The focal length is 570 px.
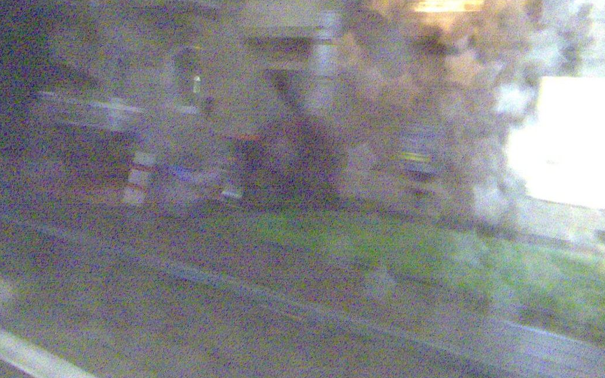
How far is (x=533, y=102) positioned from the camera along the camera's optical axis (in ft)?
36.6

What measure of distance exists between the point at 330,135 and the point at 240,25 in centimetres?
487

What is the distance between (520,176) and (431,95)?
2693 mm

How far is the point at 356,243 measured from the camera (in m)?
7.62

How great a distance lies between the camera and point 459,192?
479 inches

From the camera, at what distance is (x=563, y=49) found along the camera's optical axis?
9.99 m

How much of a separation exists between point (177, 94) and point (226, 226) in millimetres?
11337

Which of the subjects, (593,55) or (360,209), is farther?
(360,209)

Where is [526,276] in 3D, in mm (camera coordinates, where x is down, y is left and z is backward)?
(1001, -2655, -6580)

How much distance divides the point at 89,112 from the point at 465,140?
1141 cm

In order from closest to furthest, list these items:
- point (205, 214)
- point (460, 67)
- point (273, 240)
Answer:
point (273, 240), point (205, 214), point (460, 67)

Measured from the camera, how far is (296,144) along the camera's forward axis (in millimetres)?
12688

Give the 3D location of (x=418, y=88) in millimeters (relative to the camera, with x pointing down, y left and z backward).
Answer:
(-2219, -2678, -12895)

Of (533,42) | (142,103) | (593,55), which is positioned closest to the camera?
(593,55)

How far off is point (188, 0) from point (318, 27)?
16.7 ft

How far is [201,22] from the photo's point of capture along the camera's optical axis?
16.5 metres

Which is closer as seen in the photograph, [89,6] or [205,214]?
[205,214]

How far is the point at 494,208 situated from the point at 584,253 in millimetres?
3176

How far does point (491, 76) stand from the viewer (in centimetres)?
1172

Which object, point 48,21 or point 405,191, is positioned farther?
point 48,21

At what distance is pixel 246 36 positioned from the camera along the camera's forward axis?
16326 mm

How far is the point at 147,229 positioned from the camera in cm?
831

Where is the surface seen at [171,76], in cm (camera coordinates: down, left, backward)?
(-344, 404, -1861)
